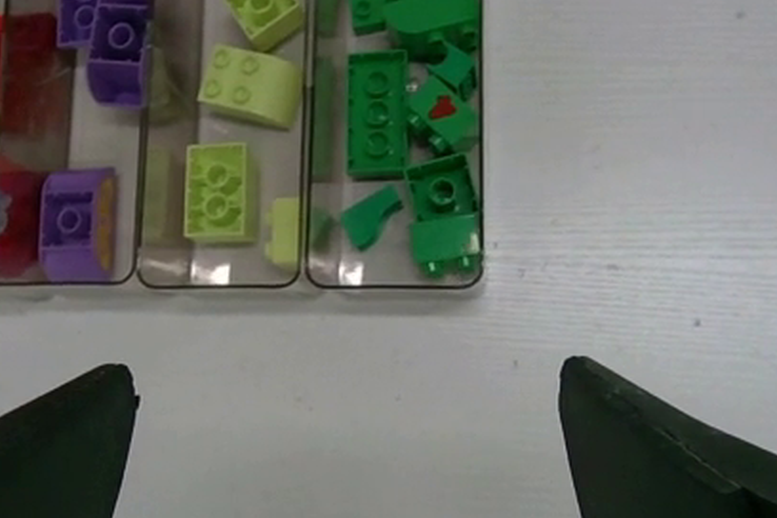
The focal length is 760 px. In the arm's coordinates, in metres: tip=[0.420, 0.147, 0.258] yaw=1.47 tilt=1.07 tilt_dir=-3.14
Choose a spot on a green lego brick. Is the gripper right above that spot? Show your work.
Green lego brick: at (256, 88)
Spot straight below the gripper: (450, 403)
Gap right in the image ≈ -0.093 m
Gap up in the image ≈ 0.160 m
Image right, in the arm's axes = (cos(yaw), sin(yaw)) = (cos(1.47), sin(1.47)) = (0.101, 0.995)
Image up, in the arm's axes = (-sin(yaw), cos(yaw)) = (-0.995, 0.101)
Move = gap right × image right + gap up × image up = -0.093 × (0.101, 0.995) + 0.160 × (-0.995, 0.101) = (-0.169, -0.076) m
Goal = tip + move = (0.420, 0.147) + (-0.169, -0.076) = (0.251, 0.071) m
Distance to move = √((-0.169)² + (-0.076)²) = 0.185 m
Lined up (within 0.02 m)? 0.185 ≥ 0.02, so no
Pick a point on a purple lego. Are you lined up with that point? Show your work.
Purple lego: at (77, 197)
Spot straight below the gripper: (450, 403)
Gap right in the image ≈ -0.191 m
Gap up in the image ≈ 0.110 m
Image right, in the arm's axes = (cos(yaw), sin(yaw)) = (cos(1.47), sin(1.47)) = (0.101, 0.995)
Image up, in the arm's axes = (-sin(yaw), cos(yaw)) = (-0.995, 0.101)
Move = gap right × image right + gap up × image up = -0.191 × (0.101, 0.995) + 0.110 × (-0.995, 0.101) = (-0.129, -0.179) m
Goal = tip + move = (0.420, 0.147) + (-0.129, -0.179) = (0.291, -0.032) m
Distance to move = √((-0.129)² + (-0.179)²) = 0.221 m
Lined up (within 0.02 m)? 0.221 ≥ 0.02, so no
